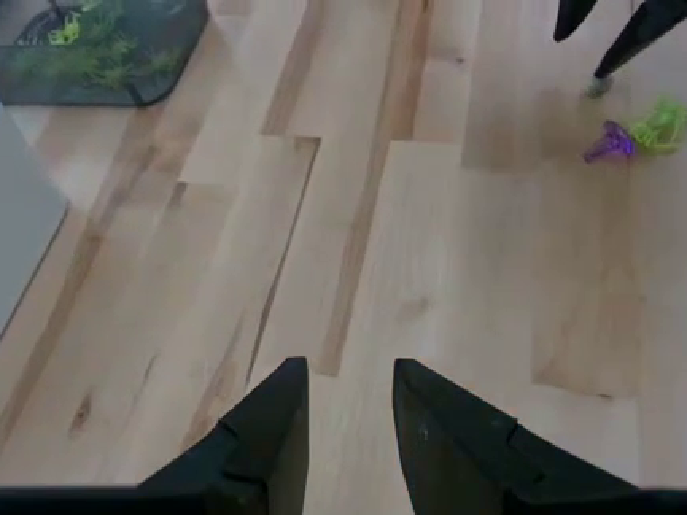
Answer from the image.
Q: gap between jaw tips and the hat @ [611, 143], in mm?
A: 257
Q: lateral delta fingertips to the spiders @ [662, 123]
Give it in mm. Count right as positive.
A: 184
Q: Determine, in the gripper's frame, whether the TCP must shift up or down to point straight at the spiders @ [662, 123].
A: up
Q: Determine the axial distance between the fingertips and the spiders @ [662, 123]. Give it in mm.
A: 196
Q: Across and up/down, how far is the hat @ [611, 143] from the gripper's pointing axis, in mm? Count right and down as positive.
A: 159, -35
